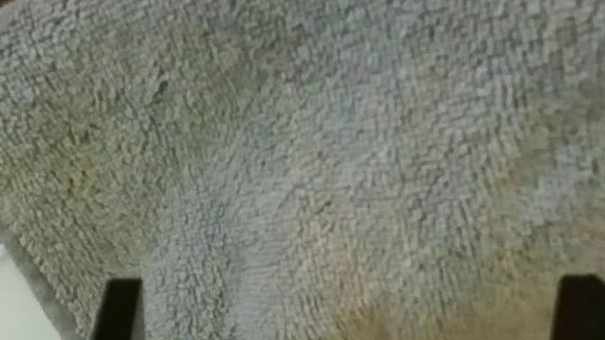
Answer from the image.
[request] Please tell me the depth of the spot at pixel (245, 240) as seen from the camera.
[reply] 0.202 metres
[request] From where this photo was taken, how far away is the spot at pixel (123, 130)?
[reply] 0.199 metres
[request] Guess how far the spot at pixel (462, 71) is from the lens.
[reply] 0.170 metres
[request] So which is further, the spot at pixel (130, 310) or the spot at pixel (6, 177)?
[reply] the spot at pixel (6, 177)
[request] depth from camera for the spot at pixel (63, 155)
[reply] 0.199 metres
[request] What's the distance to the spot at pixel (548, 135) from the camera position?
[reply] 0.173 metres
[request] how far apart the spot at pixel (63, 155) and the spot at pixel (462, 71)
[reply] 0.103 metres
